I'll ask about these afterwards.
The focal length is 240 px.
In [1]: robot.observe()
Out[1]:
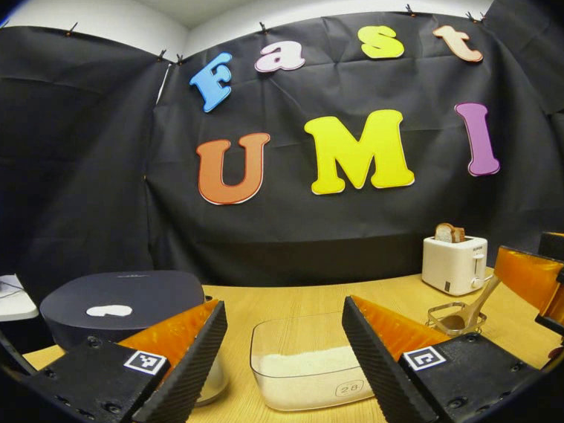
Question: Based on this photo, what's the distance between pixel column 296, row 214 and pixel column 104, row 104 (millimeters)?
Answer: 979 millimetres

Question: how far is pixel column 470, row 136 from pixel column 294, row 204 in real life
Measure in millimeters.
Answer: 648 millimetres

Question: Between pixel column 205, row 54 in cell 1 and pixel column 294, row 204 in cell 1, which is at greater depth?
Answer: Pixel column 205, row 54 in cell 1

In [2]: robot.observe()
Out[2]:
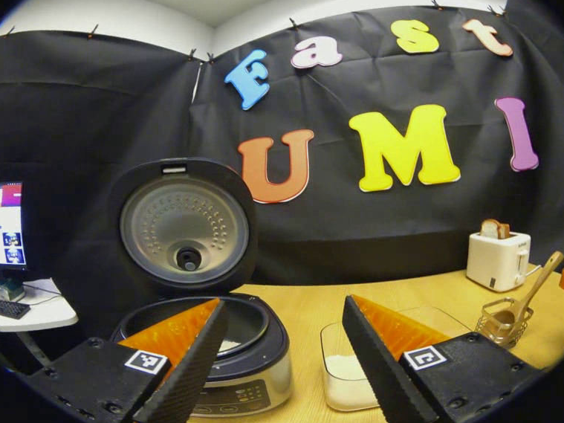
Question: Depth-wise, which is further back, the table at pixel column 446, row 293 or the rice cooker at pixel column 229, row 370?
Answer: The table

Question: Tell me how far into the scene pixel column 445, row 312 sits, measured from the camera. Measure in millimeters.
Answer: 405 millimetres

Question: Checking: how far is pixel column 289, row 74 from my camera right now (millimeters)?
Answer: 814 millimetres

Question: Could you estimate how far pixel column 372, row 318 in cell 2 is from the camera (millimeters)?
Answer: 112 millimetres

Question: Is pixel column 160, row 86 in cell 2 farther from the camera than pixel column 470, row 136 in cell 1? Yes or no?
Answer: Yes

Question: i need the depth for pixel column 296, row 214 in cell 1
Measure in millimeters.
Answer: 749 millimetres

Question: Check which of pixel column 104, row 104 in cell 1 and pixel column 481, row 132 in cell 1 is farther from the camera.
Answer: Pixel column 104, row 104 in cell 1

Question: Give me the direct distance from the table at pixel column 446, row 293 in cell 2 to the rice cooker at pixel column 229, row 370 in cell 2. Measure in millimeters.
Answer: 608 millimetres

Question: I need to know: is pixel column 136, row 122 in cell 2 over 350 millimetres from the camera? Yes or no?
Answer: Yes

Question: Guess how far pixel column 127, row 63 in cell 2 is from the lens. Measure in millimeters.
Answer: 689 millimetres

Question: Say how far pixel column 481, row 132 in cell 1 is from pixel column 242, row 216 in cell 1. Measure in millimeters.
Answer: 889 millimetres

